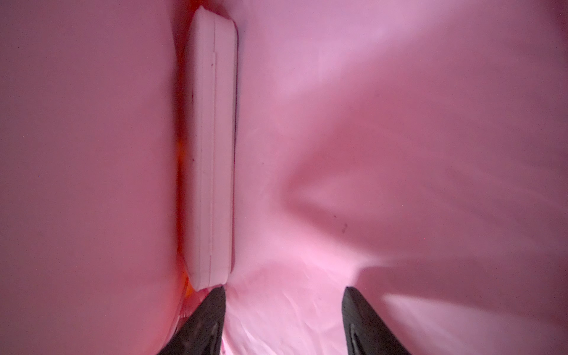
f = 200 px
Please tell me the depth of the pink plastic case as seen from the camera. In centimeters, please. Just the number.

13.2

